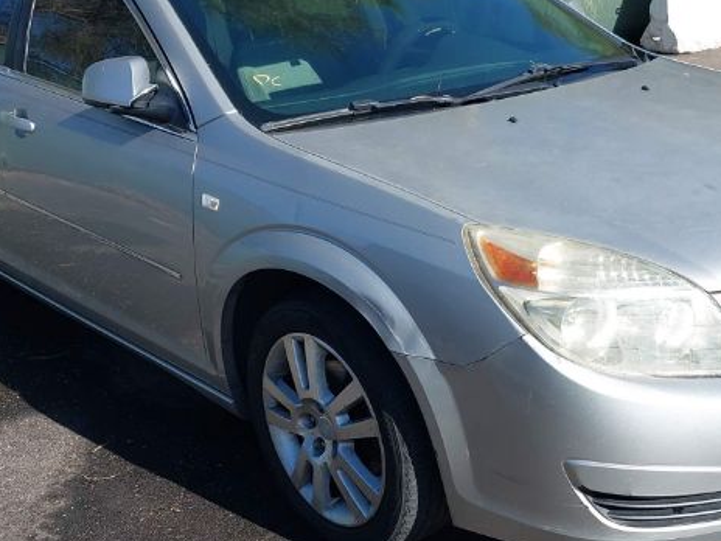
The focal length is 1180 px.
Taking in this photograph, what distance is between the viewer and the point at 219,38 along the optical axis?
3.79 meters

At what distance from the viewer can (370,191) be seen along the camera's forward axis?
304 cm

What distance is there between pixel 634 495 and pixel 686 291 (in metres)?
0.48

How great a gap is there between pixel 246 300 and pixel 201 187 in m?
0.36

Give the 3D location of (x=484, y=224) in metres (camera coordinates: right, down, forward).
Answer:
(0.30, -0.11, 2.83)

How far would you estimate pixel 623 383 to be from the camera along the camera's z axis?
8.67ft

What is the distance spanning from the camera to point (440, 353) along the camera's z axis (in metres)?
2.81

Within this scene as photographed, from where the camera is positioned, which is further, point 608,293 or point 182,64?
point 182,64

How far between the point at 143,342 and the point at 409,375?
1418mm

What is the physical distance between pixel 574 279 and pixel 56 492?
6.52ft

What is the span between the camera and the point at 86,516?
12.1 feet

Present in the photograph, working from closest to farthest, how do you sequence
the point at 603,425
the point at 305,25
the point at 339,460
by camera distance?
the point at 603,425 → the point at 339,460 → the point at 305,25

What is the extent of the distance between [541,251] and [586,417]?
40 centimetres

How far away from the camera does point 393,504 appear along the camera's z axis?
3068 mm

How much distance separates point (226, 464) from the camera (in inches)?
156

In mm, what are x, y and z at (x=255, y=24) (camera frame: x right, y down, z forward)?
(-337, -791, 3855)

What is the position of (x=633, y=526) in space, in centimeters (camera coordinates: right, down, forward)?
(65, 60, 276)

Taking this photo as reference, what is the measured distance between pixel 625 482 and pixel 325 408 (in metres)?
0.90

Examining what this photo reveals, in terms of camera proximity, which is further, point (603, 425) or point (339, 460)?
point (339, 460)

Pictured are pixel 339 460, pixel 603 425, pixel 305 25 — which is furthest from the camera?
pixel 305 25

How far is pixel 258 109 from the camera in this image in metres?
3.55

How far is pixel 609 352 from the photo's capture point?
2.68 m

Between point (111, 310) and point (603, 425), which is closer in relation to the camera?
point (603, 425)
